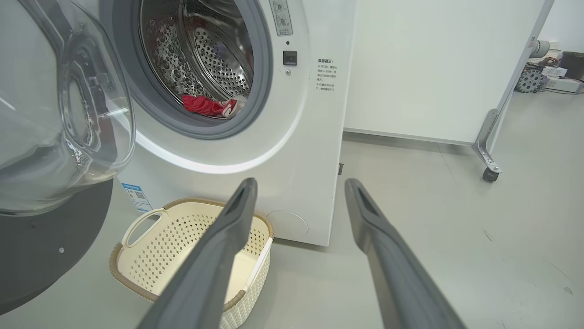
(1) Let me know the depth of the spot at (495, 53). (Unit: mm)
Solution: 731 mm.
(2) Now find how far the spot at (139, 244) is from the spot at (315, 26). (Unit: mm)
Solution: 513 mm.
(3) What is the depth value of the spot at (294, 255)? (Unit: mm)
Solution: 583 mm.
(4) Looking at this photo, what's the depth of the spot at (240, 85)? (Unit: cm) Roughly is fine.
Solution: 77 cm.
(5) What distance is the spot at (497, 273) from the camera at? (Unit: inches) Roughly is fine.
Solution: 21 in.
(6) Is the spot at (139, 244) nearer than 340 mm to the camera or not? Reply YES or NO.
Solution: NO.
